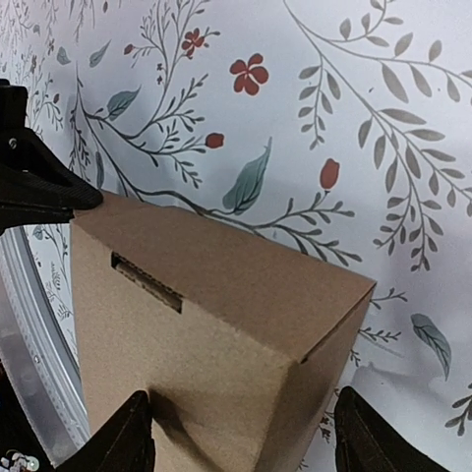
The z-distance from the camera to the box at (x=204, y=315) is 7.1cm.
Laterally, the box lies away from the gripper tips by 0.9cm to the left.
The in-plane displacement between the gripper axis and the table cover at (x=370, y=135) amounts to 3.8cm to the right and 7.5cm up.
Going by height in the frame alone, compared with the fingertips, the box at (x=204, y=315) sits higher.
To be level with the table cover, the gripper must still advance 3.3cm.
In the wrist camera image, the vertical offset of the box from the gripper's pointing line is 4.1cm up.
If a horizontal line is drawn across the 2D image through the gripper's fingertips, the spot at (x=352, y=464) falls below it.
